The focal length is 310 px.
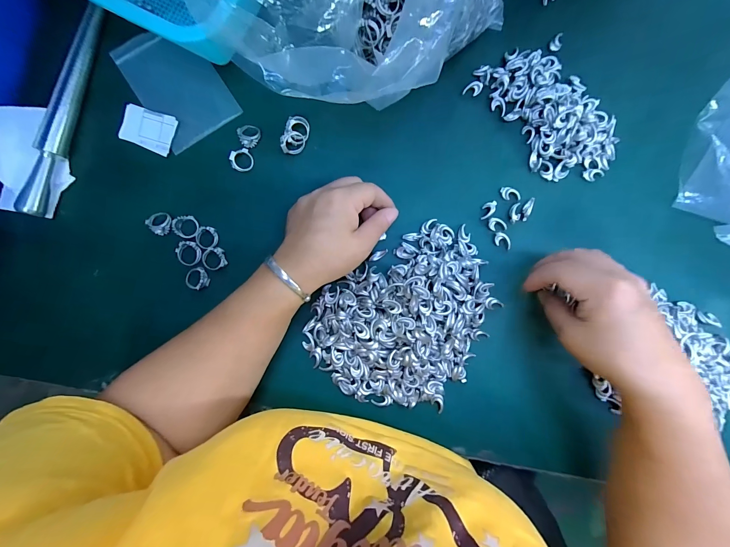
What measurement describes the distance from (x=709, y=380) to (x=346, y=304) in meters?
0.34

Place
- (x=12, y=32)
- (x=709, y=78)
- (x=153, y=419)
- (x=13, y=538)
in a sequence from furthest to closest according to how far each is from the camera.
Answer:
(x=709, y=78), (x=12, y=32), (x=153, y=419), (x=13, y=538)

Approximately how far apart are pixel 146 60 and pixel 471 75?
328mm

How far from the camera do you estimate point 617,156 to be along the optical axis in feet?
1.04

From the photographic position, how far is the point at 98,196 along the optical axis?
322 millimetres

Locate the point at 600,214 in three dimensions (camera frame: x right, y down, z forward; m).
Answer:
(0.235, -0.059, 0.313)

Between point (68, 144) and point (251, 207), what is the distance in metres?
0.18

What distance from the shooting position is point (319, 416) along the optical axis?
23.9cm

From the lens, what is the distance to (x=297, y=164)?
31.8cm

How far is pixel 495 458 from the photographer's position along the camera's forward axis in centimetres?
30.8

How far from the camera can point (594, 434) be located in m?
0.31

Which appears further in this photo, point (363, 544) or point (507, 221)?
point (507, 221)

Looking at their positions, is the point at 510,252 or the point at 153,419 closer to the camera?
the point at 153,419

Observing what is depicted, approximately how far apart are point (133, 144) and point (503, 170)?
1.216 feet

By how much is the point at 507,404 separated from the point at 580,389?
0.245 ft

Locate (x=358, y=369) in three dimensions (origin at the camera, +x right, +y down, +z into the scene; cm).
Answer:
(-0.6, 9.0, 29.7)

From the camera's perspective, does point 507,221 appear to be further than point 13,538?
Yes

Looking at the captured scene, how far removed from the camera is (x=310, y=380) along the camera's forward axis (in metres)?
0.33

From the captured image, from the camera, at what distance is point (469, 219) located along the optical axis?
31.7 centimetres

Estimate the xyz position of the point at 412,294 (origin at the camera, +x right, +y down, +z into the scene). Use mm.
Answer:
(43, 19, 285)

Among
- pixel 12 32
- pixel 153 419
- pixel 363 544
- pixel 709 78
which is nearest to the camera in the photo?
pixel 363 544

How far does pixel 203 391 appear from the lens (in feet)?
0.78

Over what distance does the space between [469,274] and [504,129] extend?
155mm
